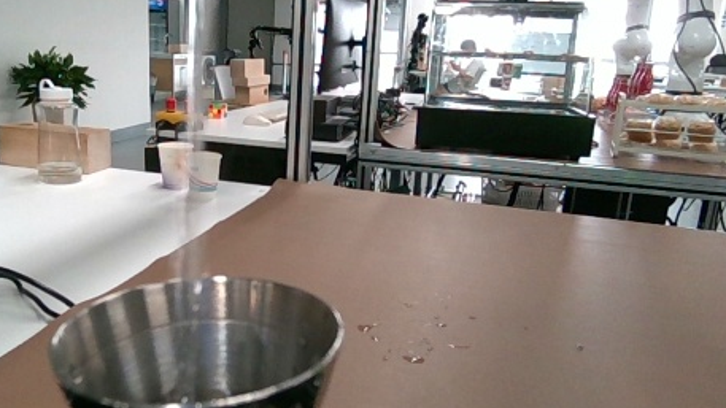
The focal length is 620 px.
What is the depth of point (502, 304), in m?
0.731
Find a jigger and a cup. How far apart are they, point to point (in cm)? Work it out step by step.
Jigger: at (194, 380), depth ≈ 13.5 cm
Cup: at (204, 177), depth ≈ 119.9 cm
Offset across the image ≈ 14.0 cm
Depth offset = 119.9 − 13.5 = 106.4 cm
Straight-line distance = √(offset across the image² + depth offset²) = √(14.0² + 106.4²) = 107.3 cm
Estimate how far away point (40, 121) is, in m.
1.255
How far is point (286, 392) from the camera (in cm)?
9.6
